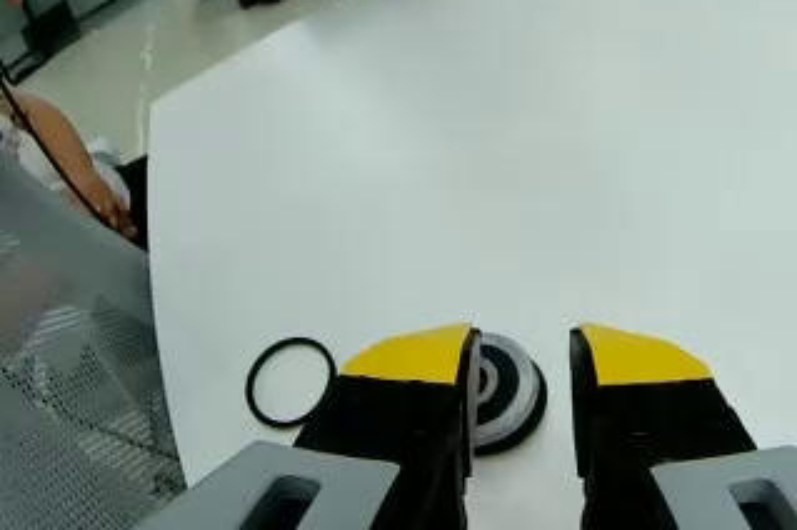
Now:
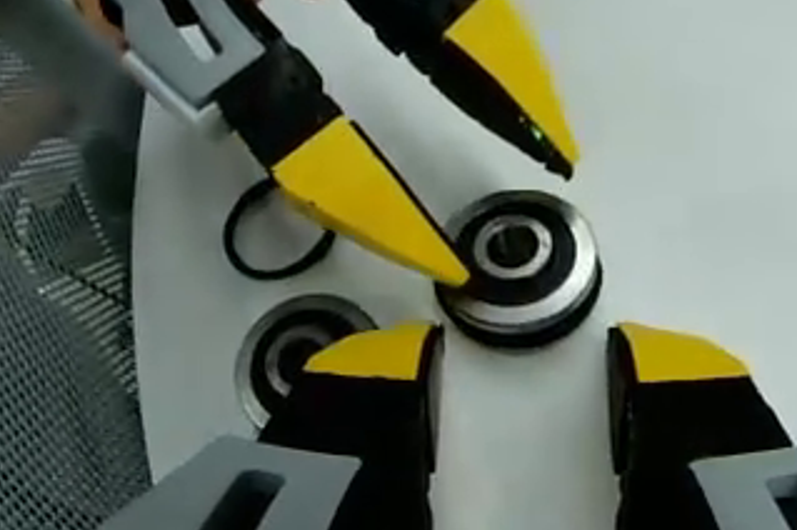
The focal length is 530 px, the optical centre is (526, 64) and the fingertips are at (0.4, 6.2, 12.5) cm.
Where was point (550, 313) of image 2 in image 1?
[505, 426]
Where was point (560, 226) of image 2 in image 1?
[506, 362]
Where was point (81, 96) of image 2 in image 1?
[77, 267]
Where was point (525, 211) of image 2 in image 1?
[482, 353]
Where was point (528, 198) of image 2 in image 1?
[479, 340]
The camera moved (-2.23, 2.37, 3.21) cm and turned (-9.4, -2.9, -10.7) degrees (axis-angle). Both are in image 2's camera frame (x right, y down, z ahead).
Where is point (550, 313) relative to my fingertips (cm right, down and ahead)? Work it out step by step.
Match in image 1: (505, 426)
Lens distortion: too large to triangulate
Depth by eye ≈ 11.3 cm
Right of the camera ≈ 0.5 cm
Down from the camera ≈ 5.8 cm
From the fingertips = (right, down, depth) - fingertips = (0.5, 5.8, 11.3) - (0.4, 6.2, 12.5) = (0.1, -0.4, -1.2) cm
Between the fingers? yes
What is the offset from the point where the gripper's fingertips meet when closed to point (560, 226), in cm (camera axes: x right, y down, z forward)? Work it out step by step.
Match in image 1: (506, 362)
Lens distortion: too large to triangulate
Depth by eye ≈ 13.1 cm
Right of the camera = (x - centre x) × depth / focal length = (560 - 526) × 13.1 / 530 = 0.8 cm
Down from the camera = (y - centre y) × depth / focal length = (226 - 64) × 13.1 / 530 = 4.0 cm
From the fingertips = (right, down, depth) - fingertips = (0.8, 4.0, 13.1) - (0.4, 6.2, 12.5) = (0.4, -2.2, 0.6) cm
Between the fingers? no
